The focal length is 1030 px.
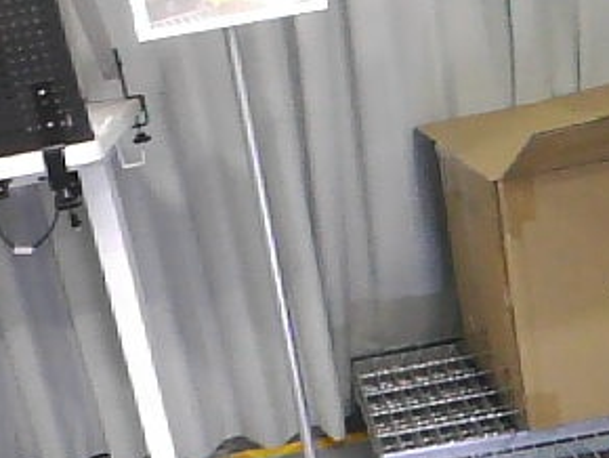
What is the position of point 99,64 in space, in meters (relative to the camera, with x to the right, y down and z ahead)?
(-0.379, -0.304, 1.945)

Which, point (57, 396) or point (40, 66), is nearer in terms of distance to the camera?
point (40, 66)

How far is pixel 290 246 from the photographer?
2.20 m

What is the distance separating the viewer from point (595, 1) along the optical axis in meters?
2.25

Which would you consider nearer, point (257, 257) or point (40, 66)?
point (40, 66)

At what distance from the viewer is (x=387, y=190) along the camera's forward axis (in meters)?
2.34

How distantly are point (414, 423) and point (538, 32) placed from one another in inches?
35.82

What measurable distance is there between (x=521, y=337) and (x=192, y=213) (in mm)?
815

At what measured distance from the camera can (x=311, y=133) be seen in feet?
7.30

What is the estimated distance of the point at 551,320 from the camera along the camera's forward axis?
1.71 m

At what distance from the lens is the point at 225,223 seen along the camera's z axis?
87.38 inches

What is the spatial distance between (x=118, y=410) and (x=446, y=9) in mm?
1129

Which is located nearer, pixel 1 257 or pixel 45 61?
pixel 45 61

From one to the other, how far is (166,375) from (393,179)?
664 millimetres

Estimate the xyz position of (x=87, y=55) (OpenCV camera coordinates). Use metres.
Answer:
(-0.398, -0.317, 1.929)

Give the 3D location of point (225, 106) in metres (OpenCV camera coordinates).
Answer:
(-0.163, -0.255, 2.172)

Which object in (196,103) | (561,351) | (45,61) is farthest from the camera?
(196,103)

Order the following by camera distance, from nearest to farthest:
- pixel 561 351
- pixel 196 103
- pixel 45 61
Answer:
pixel 45 61 < pixel 561 351 < pixel 196 103

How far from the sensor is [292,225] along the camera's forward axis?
2.20m

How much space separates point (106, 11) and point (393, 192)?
730mm

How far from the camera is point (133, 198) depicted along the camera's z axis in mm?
2199

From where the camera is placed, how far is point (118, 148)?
5.932 feet

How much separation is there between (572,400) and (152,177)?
38.61 inches
